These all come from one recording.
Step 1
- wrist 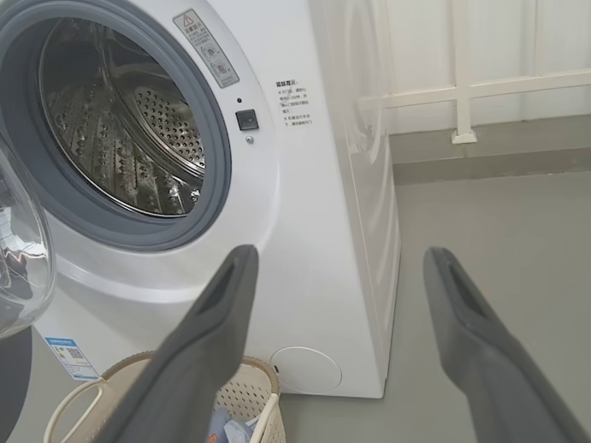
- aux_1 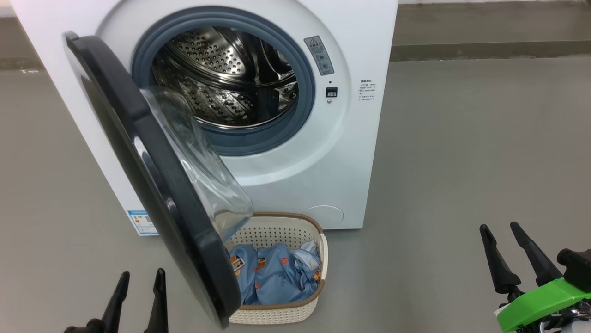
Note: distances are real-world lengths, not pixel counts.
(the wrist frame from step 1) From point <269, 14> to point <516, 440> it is 41 centimeters.
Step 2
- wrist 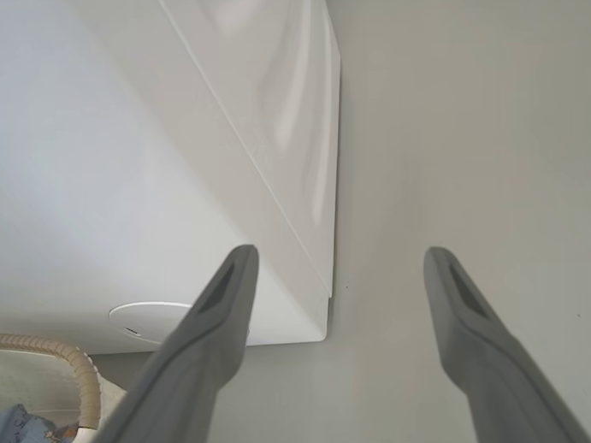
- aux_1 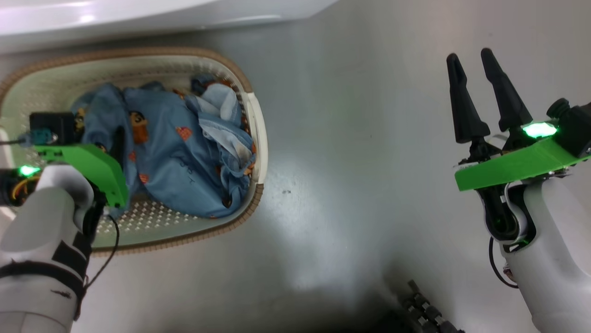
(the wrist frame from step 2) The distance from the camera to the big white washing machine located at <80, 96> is 16 centimeters.
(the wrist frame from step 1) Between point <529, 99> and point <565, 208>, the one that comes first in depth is point <565, 208>.
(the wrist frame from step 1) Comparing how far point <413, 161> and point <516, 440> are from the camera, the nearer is point <516, 440>.
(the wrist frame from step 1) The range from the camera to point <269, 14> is 40 centimeters.
